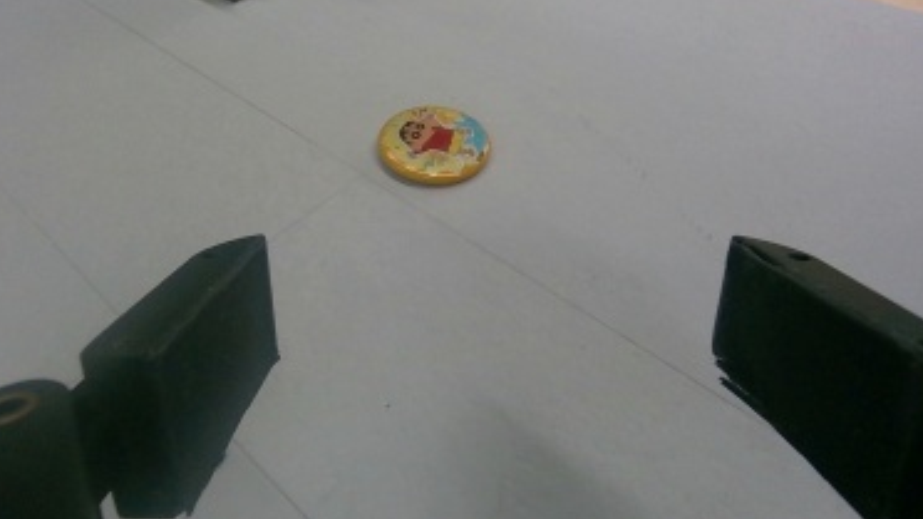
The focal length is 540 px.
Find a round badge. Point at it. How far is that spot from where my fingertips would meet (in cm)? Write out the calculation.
Where the fingertips would meet: pixel (488, 264), depth ≈ 11.2 cm
Round badge: pixel (432, 142), depth ≈ 21.1 cm
Ahead = object depth - fingertip depth = 21.1 - 11.2 = 9.9 cm
Right of the fingertips ≈ -1.4 cm
Down from the fingertips ≈ -4.2 cm
Straight-line distance = sqrt(ahead^2 + right^2 + down^2) = sqrt(9.9^2 + (-1.4)^2 + (-4.2)^2) = 10.8 cm
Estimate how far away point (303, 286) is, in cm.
17.6
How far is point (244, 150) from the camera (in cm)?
21.7
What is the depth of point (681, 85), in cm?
25.5
